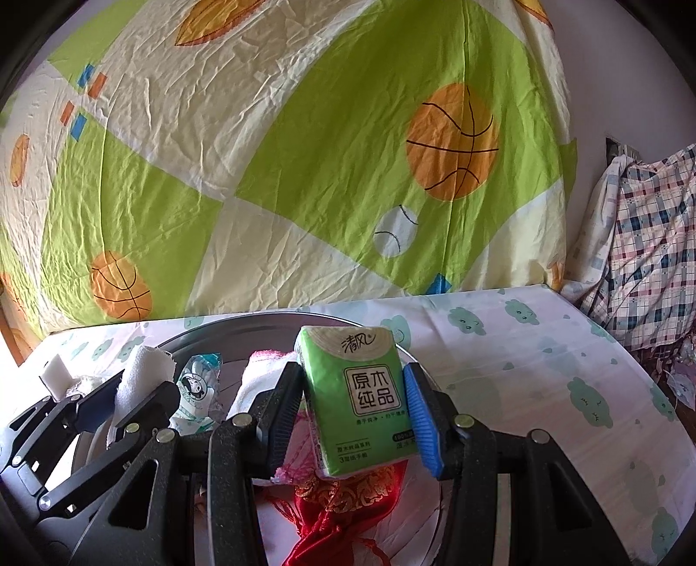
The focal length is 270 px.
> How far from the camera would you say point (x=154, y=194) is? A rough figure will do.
It's 26 cm away.
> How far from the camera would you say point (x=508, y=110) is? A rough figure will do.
It's 25 cm away.
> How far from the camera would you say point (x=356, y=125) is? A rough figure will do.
It's 28 cm away.
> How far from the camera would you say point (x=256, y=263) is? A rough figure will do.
It's 36 cm away.
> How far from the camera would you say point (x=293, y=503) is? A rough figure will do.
It's 13 cm away.
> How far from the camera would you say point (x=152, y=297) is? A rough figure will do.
It's 35 cm away.
